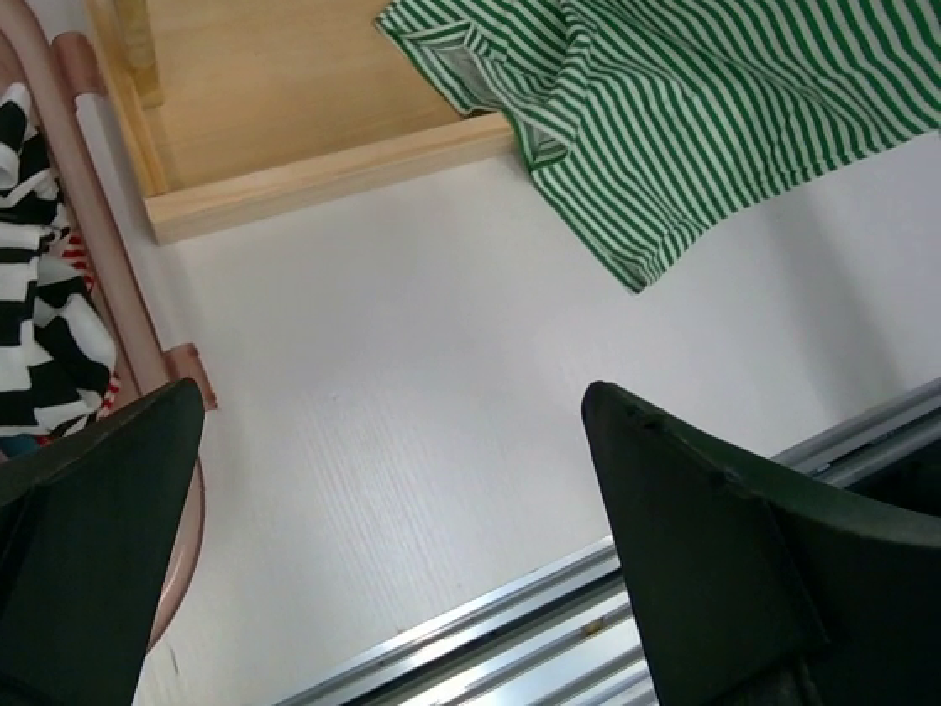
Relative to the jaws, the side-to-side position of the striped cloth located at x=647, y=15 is 16.4 centimeters right.
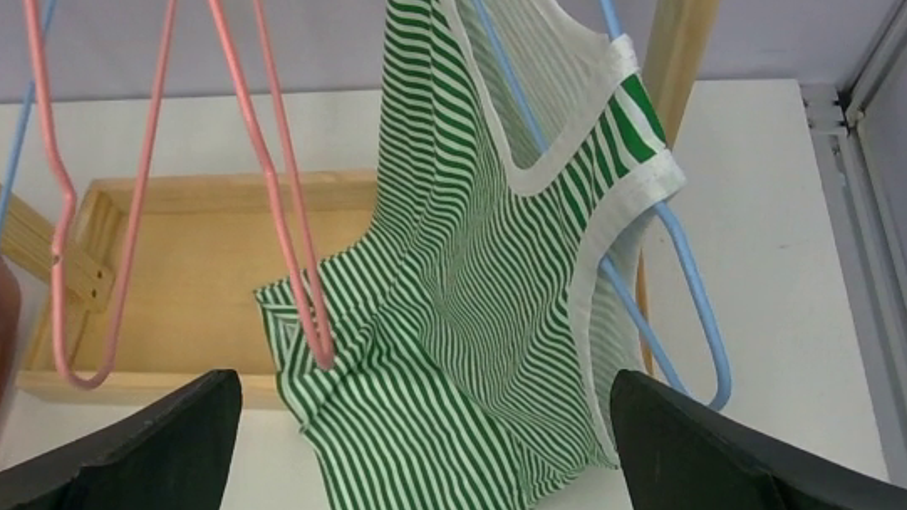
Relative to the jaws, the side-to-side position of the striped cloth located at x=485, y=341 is 3.9 centimeters right.
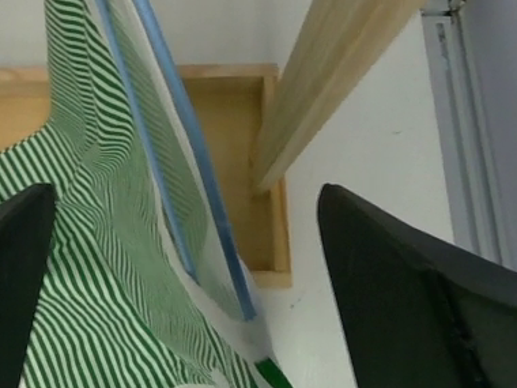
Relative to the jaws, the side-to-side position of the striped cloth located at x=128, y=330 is 5.7 centimeters left.
